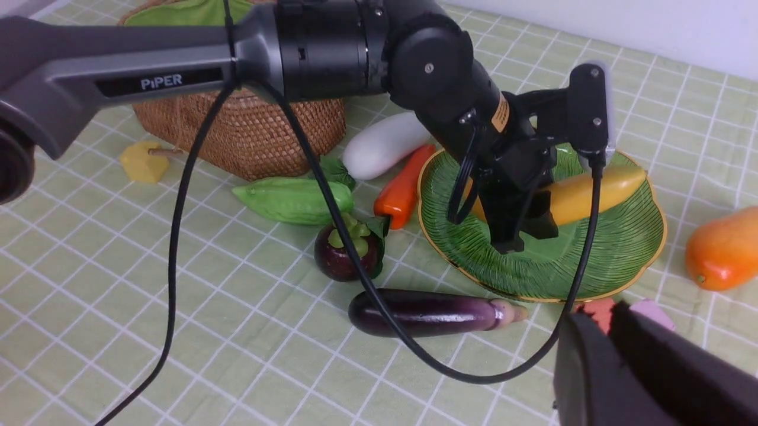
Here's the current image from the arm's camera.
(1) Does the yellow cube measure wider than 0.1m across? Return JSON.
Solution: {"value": false}
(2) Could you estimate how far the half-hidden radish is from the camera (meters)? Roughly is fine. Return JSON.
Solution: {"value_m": 0.61}
